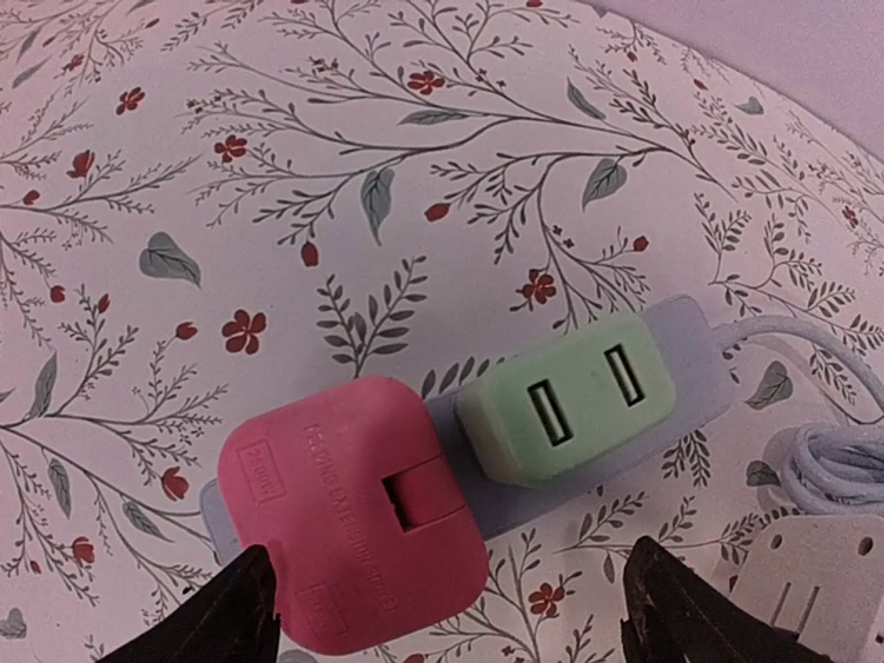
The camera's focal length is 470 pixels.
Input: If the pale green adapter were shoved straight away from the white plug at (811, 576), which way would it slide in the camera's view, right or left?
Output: left
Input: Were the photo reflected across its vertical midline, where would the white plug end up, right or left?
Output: left
